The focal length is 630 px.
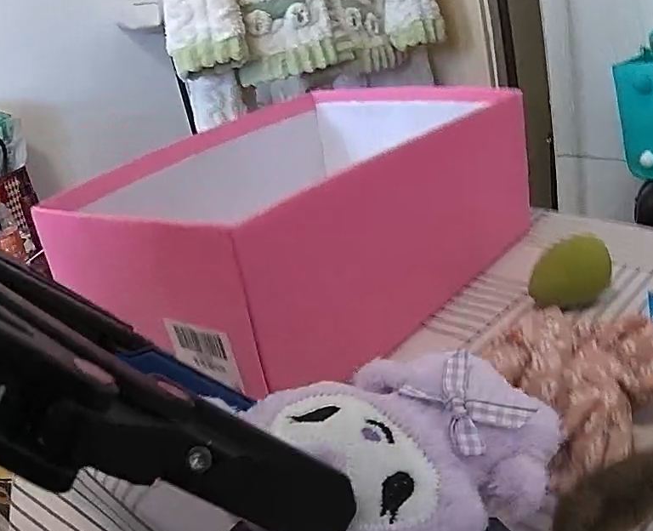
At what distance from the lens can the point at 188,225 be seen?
0.270 metres

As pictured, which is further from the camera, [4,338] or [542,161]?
[542,161]

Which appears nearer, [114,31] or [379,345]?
[379,345]

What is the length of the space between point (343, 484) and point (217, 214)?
392mm

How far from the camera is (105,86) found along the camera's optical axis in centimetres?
158.1

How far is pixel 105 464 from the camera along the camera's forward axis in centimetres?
9.6

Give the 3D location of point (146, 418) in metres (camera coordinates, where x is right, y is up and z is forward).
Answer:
(-0.031, -0.025, 0.102)

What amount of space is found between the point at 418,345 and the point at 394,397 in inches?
7.92

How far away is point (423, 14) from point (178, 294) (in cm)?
111.6

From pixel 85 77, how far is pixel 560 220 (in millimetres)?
1410

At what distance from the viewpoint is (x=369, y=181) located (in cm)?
31.0

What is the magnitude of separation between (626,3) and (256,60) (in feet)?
2.236

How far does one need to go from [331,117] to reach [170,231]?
0.318 meters

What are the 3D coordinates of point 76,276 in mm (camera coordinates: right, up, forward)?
(-154, -2, 371)

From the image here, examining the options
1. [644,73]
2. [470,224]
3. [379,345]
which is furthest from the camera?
[644,73]

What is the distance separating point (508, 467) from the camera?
0.157m

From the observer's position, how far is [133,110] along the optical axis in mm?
1648

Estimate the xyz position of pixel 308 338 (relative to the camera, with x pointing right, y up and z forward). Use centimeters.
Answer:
(-0.9, -3.4, 29.4)

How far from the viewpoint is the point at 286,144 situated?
1.798ft

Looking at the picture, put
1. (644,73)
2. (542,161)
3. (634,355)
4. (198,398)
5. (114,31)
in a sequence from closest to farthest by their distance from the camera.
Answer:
(198,398) → (634,355) → (644,73) → (542,161) → (114,31)

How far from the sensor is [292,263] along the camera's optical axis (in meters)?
0.279

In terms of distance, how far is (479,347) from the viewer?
343 millimetres

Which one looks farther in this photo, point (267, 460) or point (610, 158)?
point (610, 158)
